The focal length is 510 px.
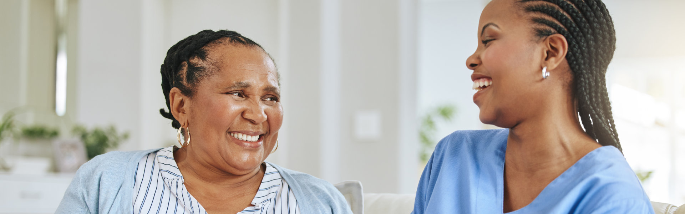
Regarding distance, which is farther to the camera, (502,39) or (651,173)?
(651,173)

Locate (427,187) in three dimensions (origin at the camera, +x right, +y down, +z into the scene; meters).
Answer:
(0.19, 0.18, 1.15)

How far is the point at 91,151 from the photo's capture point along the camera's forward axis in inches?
116

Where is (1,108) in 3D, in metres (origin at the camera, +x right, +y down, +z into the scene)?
(-2.11, 0.01, 3.14)

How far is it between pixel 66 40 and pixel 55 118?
0.51 m

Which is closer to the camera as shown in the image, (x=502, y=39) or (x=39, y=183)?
(x=502, y=39)

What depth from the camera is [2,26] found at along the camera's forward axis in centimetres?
314

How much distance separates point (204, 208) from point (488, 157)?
673mm

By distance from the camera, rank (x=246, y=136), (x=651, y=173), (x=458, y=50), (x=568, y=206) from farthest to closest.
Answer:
(x=458, y=50)
(x=651, y=173)
(x=246, y=136)
(x=568, y=206)

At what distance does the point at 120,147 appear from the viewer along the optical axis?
10.1 ft

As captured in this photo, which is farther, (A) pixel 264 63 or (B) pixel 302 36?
(B) pixel 302 36

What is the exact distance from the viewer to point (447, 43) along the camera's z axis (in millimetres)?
5801

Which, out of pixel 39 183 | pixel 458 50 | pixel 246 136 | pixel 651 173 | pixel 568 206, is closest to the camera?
pixel 568 206

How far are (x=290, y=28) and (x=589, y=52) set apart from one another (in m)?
2.07

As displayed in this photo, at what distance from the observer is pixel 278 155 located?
123 inches

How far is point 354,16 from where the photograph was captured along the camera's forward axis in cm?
272

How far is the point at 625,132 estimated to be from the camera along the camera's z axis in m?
3.43

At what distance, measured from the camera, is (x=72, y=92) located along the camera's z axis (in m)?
3.29

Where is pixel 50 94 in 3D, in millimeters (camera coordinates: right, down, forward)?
(-1867, -81, 3246)

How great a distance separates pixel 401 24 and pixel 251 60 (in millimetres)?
1577

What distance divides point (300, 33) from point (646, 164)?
247 centimetres

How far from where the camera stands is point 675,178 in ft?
11.2

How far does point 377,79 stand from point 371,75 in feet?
0.13
